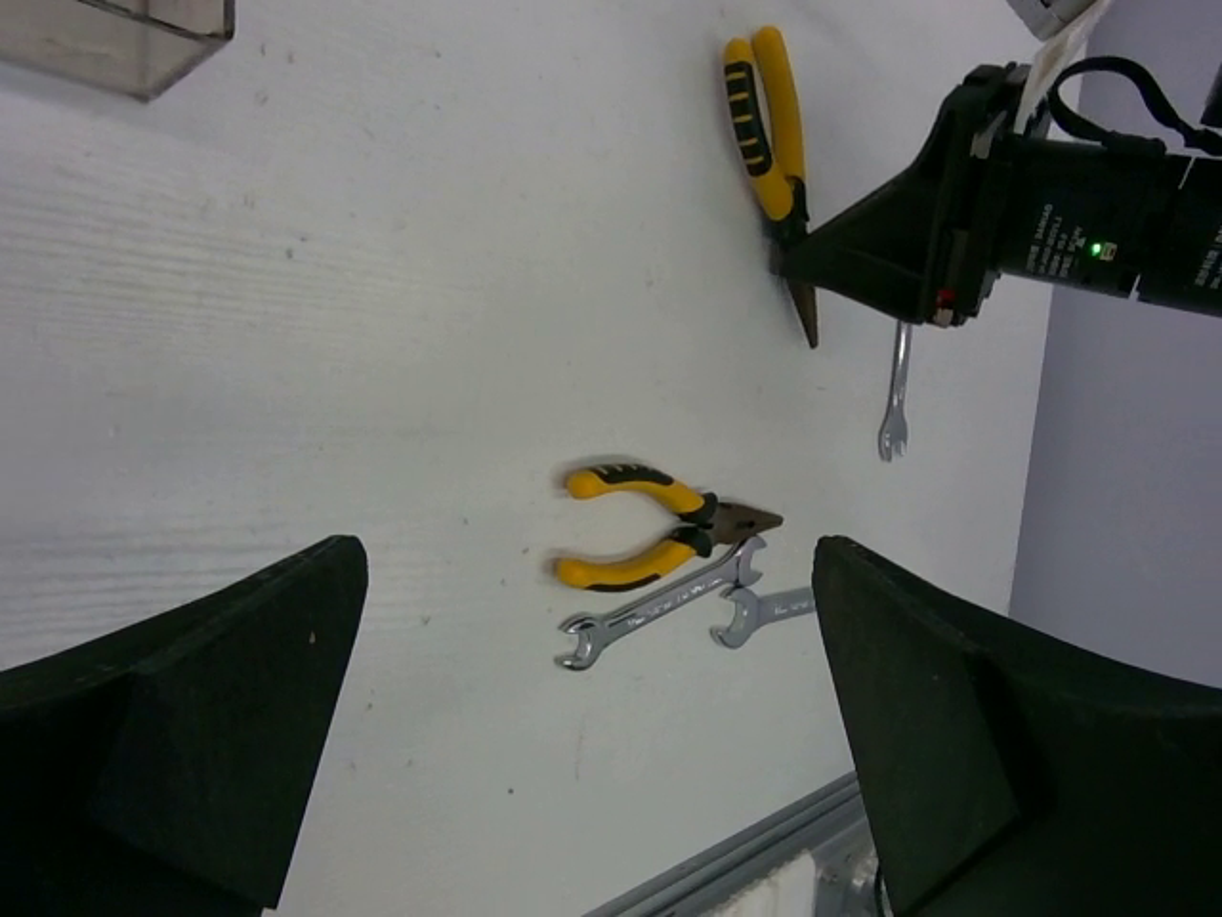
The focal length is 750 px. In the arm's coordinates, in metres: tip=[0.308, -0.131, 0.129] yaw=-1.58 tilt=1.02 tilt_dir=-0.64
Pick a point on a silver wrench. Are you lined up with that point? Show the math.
Silver wrench: at (596, 631)
Where the gripper would land if it went straight down: (315, 481)
Error right in the image ≈ 0.125 m
Error up in the image ≈ -0.082 m
Image right, in the arm's axes = (cos(yaw), sin(yaw)) = (cos(-1.58), sin(-1.58)) = (-0.009, -1.000)
Image up, in the arm's axes = (-sin(yaw), cos(yaw)) = (1.000, -0.009)
Move = error right × image right + error up × image up = 0.125 × (-0.009, -1.000) + (-0.082) × (1.000, -0.009) = (-0.083, -0.124) m
New position = tip + move = (0.308, -0.131) + (-0.083, -0.124) = (0.225, -0.255) m
Distance to move = √((-0.083)² + (-0.124)²) = 0.149 m
Lined up (within 0.02 m)? 0.149 ≥ 0.02, so no
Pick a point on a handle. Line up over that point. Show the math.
Handle: at (684, 543)
Where the gripper would land if it went straight down: (315, 481)
Error right in the image ≈ 0.173 m
Error up in the image ≈ -0.047 m
Image right, in the arm's axes = (cos(yaw), sin(yaw)) = (cos(-1.58), sin(-1.58)) = (-0.009, -1.000)
Image up, in the arm's axes = (-sin(yaw), cos(yaw)) = (1.000, -0.009)
Move = error right × image right + error up × image up = 0.173 × (-0.009, -1.000) + (-0.047) × (1.000, -0.009) = (-0.049, -0.173) m
New position = tip + move = (0.308, -0.131) + (-0.049, -0.173) = (0.259, -0.304) m
Distance to move = √((-0.049)² + (-0.173)²) = 0.180 m
Lined up before the move (within 0.02 m)? 0.180 ≥ 0.02, so no
